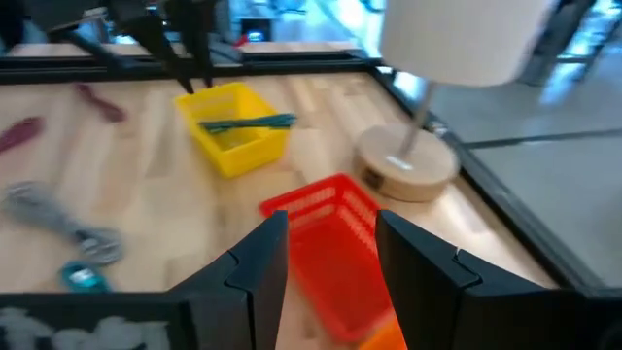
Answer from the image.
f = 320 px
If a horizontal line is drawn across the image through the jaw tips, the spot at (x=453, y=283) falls below it.
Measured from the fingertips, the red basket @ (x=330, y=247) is 25.0 centimetres away.
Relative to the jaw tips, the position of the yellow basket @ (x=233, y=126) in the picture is higher.
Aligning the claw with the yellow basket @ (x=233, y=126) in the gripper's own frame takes 12.1 centimetres to the left and 4.3 centimetres down.
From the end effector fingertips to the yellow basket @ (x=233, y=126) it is 38.0 centimetres.
